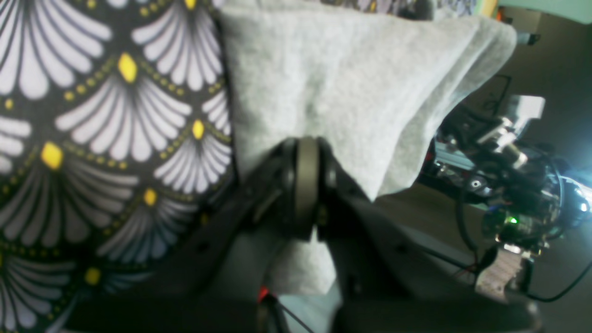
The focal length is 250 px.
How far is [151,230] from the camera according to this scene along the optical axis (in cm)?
8.5

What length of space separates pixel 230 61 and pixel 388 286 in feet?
0.279

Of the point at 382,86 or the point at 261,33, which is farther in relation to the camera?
the point at 382,86

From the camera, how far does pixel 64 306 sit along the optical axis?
71mm

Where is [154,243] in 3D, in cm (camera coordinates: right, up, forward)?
(-5.1, -2.6, 8.8)

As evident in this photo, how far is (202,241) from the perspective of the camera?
0.066 m

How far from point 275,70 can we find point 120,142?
0.057m

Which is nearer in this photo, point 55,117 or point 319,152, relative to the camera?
point 55,117

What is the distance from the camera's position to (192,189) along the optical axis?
0.307 feet

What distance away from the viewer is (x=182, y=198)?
0.091 metres

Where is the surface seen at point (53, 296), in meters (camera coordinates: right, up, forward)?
(-0.068, -0.035, 0.068)

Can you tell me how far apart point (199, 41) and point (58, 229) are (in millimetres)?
65

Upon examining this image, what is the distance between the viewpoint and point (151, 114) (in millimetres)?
74

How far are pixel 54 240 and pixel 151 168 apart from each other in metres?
0.029

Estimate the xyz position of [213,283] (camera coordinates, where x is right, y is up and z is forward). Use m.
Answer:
(-0.020, -0.026, 0.056)

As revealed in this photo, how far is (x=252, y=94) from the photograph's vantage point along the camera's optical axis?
95mm

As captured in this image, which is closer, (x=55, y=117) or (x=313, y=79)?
(x=55, y=117)

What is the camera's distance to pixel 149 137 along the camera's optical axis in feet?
0.246

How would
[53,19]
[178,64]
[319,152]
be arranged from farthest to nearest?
1. [319,152]
2. [178,64]
3. [53,19]

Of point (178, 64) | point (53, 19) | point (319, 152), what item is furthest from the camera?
point (319, 152)

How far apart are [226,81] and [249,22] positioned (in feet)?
0.070

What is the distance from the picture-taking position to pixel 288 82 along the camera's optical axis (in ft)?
0.330

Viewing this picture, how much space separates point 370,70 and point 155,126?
0.331 feet
